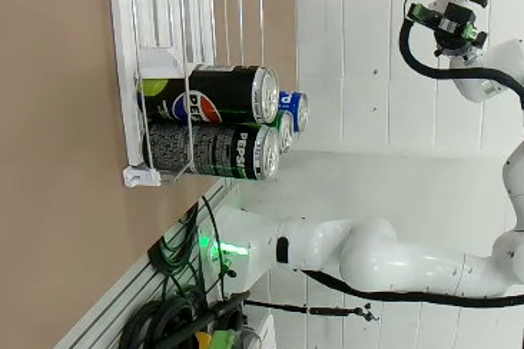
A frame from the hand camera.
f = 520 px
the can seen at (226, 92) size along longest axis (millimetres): 135
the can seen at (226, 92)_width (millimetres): 54
